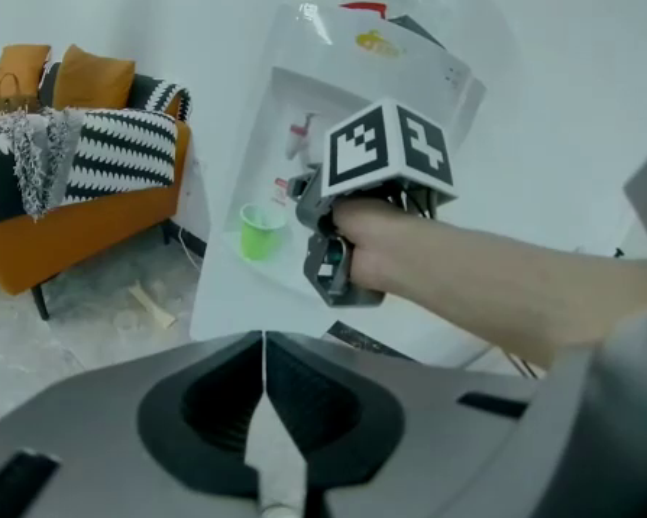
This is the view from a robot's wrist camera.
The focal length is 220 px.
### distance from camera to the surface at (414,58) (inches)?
The surface at (414,58) has a depth from the camera of 7.6 in.

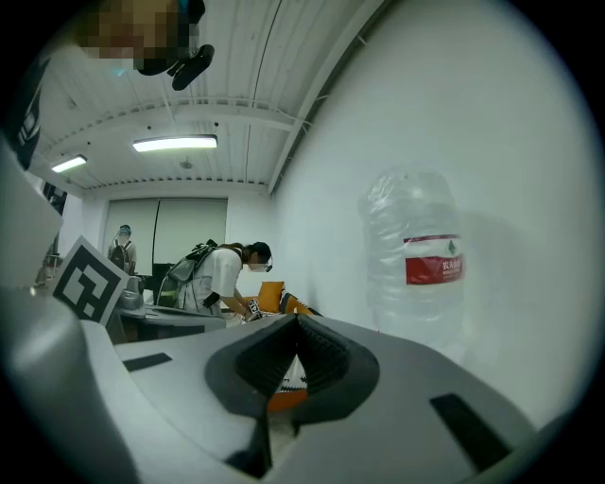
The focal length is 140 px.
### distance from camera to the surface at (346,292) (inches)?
The surface at (346,292) has a depth from the camera of 34.6 in.

